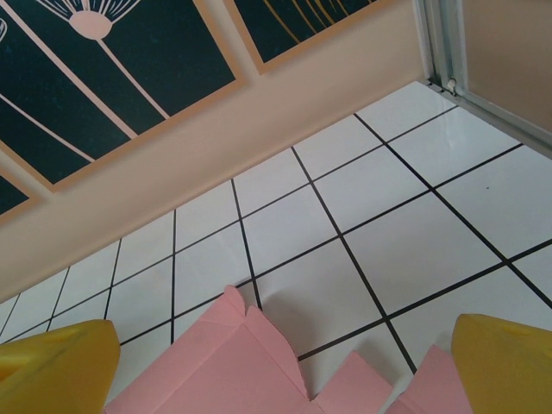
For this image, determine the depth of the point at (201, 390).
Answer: 29.4 cm
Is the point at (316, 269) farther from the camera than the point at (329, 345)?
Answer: yep
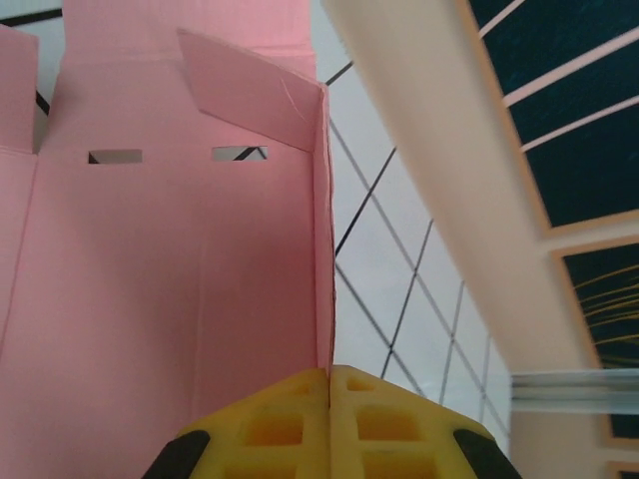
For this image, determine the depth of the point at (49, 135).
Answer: 15.8 cm
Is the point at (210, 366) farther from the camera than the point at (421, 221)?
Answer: nope
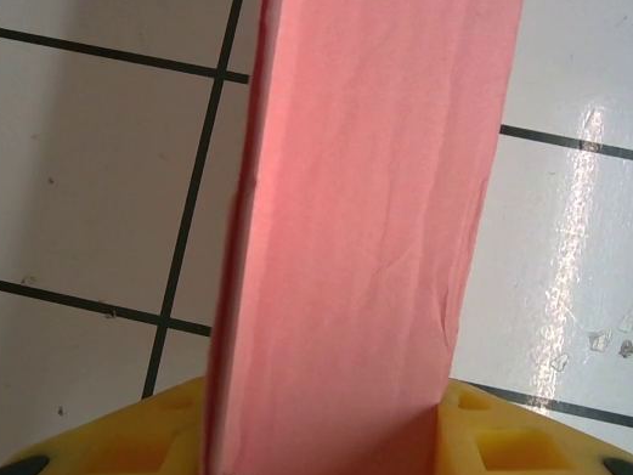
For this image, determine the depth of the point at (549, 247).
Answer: 18.4 cm
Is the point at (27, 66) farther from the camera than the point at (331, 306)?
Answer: yep
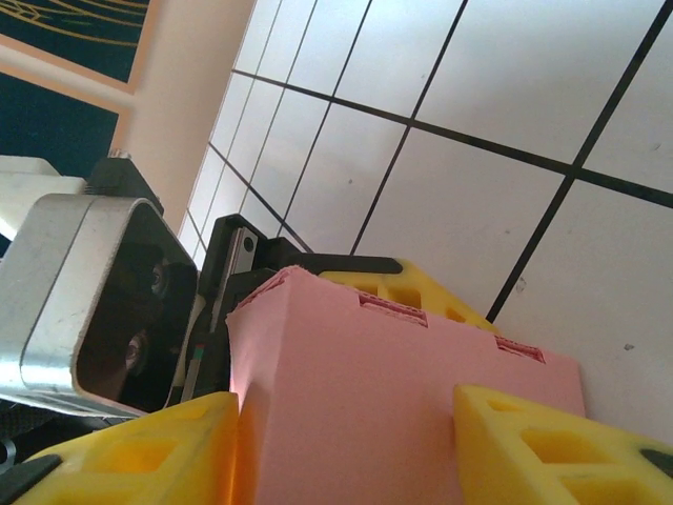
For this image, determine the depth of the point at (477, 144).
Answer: 18.4 cm
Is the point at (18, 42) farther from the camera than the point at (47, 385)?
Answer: yep
